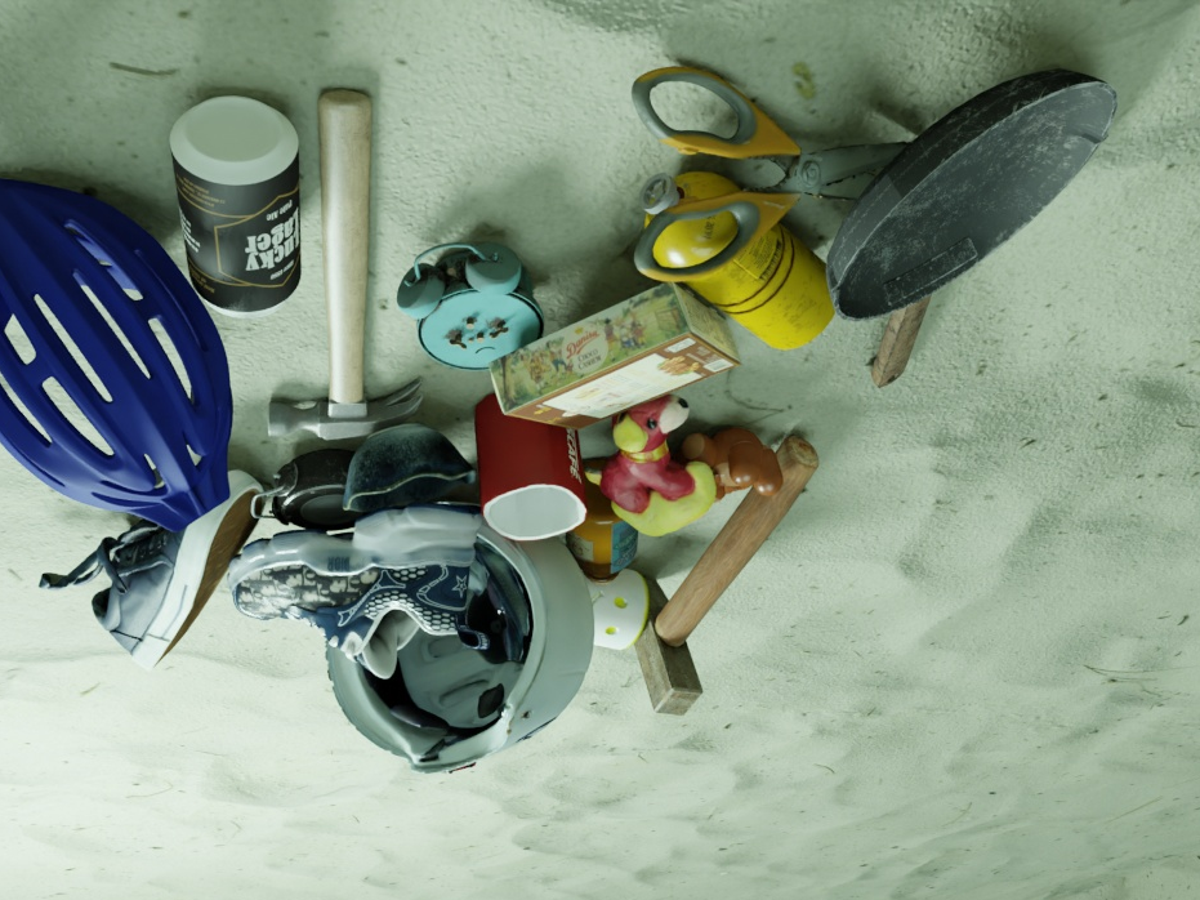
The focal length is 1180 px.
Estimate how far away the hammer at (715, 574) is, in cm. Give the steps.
Edge pixels: (798, 433), (655, 711)
Real size across the line of sight ~ 29.5 cm
Size in the image = sqrt((798 - 655)**2 + (711 - 433)**2) = 313 px
Distance from the camera = focal length * real size / size in the image = 1180 * 29.5 / 313 = 111.2 cm
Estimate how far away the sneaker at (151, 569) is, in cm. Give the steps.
Edge pixels: (246, 473), (113, 639)
Real size across the line of sight ~ 18.9 cm
Size in the image = sqrt((246 - 113)**2 + (639 - 473)**2) = 213 px
Distance from the camera = focal length * real size / size in the image = 1180 * 18.9 / 213 = 104.7 cm
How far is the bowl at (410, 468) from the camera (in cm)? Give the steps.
Edge pixels: (345, 487), (475, 472)
Real size across the line of sight ~ 10.5 cm
Size in the image = sqrt((475 - 345)**2 + (487 - 472)**2) = 131 px
Distance from the camera = focal length * real size / size in the image = 1180 * 10.5 / 131 = 94.6 cm
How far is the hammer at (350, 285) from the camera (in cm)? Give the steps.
Edge pixels: (368, 94), (313, 432)
Real size across the line of sight ~ 23.9 cm
Size in the image = sqrt((368 - 313)**2 + (432 - 94)**2) = 342 px
Distance from the camera = focal length * real size / size in the image = 1180 * 23.9 / 342 = 82.5 cm
